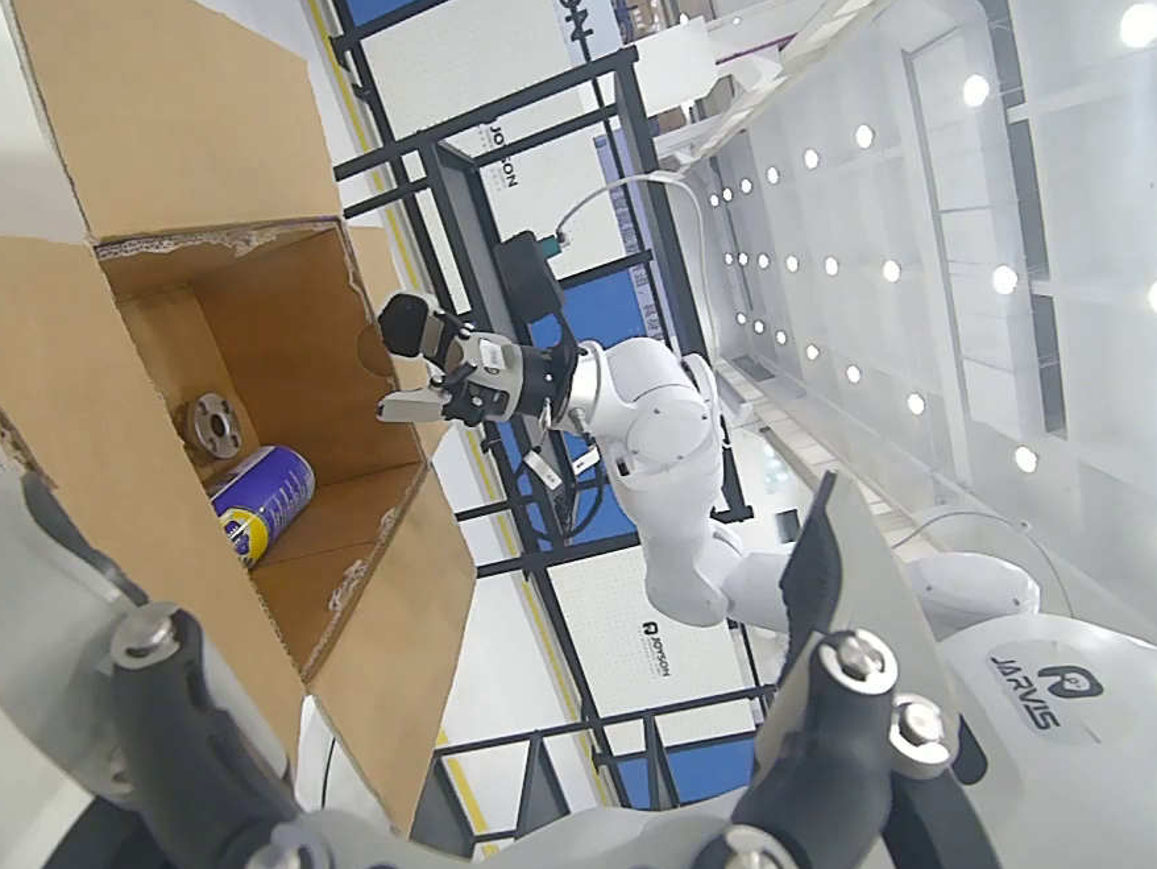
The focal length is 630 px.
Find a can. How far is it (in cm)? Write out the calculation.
Pixel: (264, 492)
Edges: (229, 474), (289, 523)
Size in the image = √((289 − 229)² + (523 − 474)²) = 77 px
True size ≈ 5.9 cm
Depth = focal length × true size ÷ size in the image = 630 × 5.9 ÷ 77 = 48.3 cm
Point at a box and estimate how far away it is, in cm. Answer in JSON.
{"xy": [158, 115], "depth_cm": 30.3}
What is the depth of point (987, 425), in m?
4.74
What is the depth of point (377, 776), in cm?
35.3
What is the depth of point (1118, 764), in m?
0.33
